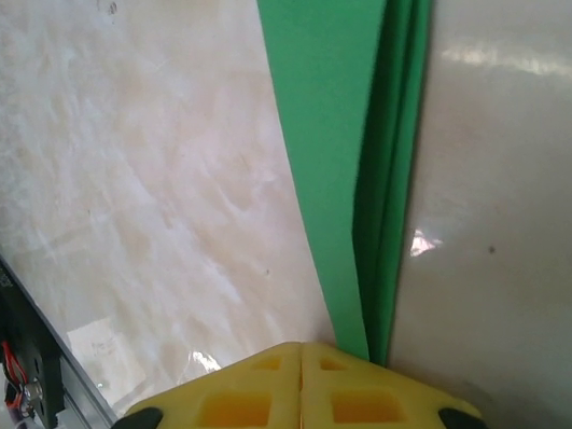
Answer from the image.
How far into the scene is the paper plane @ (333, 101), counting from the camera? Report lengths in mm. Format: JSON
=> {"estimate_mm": 74}
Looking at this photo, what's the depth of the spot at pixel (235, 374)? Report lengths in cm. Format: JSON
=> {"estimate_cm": 7.6}
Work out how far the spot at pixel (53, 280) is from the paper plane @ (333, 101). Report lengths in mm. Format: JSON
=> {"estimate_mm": 207}
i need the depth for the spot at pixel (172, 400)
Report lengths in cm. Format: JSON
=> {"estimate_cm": 6.7}
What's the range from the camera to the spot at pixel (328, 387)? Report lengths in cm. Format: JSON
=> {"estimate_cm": 7.0}
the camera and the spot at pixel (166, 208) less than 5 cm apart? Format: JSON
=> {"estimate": false}
